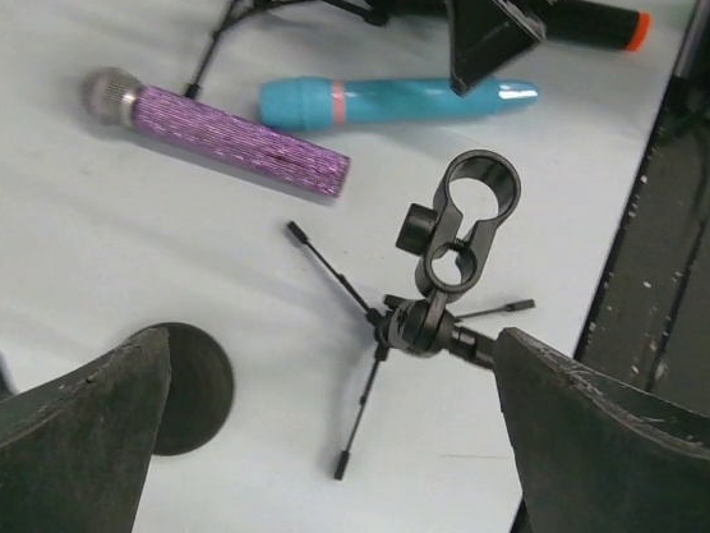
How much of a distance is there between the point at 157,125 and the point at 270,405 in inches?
10.03

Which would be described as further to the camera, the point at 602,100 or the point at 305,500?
the point at 602,100

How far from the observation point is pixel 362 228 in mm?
479

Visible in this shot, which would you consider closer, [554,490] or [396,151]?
[554,490]

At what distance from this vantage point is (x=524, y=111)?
1.607 ft

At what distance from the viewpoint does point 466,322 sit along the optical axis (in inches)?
18.41

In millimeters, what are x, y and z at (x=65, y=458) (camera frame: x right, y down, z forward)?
(-48, 32, 89)

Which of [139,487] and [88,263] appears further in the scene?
[88,263]

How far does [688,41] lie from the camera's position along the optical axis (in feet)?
1.62

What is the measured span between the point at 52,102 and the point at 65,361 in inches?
9.34

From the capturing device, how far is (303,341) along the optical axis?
467mm

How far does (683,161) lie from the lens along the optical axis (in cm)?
48.0

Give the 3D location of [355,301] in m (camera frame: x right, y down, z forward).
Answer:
(0.000, 0.029, 0.464)

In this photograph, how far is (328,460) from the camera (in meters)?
0.46

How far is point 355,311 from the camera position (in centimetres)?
47.0

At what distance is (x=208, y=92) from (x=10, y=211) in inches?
8.23

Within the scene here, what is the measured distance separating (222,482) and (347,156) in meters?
0.29

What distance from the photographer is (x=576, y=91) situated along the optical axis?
49.2cm

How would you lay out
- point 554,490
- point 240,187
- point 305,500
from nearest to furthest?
1. point 554,490
2. point 305,500
3. point 240,187

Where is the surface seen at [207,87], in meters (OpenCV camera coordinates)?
(-0.135, -0.163, 0.497)

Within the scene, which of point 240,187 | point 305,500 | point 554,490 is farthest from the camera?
point 240,187

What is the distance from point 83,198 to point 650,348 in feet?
1.66

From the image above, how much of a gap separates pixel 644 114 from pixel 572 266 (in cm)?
15.1
